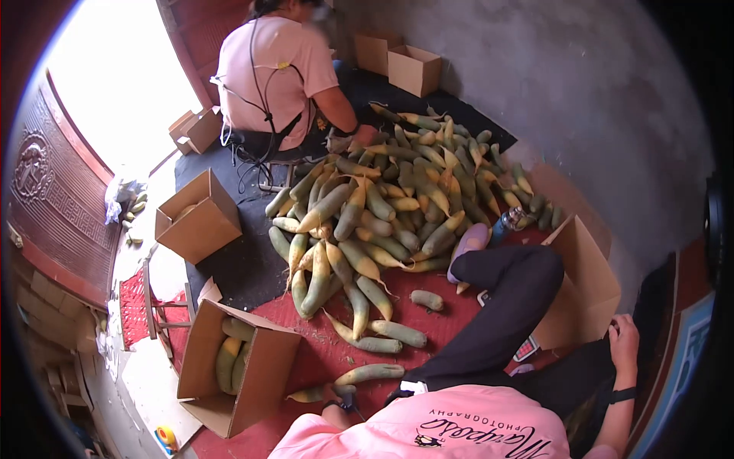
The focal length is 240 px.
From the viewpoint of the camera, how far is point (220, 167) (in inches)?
49.78

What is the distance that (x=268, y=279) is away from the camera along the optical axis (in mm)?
888

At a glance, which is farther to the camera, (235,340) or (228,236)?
(228,236)

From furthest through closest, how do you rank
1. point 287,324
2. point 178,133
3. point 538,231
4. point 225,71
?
1. point 178,133
2. point 538,231
3. point 287,324
4. point 225,71

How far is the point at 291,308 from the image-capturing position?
820mm

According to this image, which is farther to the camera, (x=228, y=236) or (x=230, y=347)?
(x=228, y=236)

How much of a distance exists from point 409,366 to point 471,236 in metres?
0.519

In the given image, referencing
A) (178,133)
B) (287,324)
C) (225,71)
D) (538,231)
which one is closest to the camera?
(225,71)

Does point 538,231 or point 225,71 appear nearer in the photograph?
point 225,71

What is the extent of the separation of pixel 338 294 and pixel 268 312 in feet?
0.978

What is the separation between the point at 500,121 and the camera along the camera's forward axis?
1.340 metres

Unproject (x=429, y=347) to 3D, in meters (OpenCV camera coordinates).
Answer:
(0.230, 0.415, 0.745)

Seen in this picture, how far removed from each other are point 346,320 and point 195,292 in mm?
736

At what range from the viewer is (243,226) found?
3.344 feet

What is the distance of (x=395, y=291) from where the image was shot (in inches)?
34.24

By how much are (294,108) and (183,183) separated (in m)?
1.188

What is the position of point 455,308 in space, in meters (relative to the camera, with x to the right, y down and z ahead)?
(0.336, 0.288, 0.793)

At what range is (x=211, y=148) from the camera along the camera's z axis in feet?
4.613

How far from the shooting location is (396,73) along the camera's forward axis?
1.492 metres

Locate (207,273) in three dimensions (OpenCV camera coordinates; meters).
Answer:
(-0.744, 0.199, 0.917)

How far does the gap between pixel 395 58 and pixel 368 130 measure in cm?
99.5

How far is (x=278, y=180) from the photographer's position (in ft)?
3.877

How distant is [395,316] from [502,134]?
140.2cm
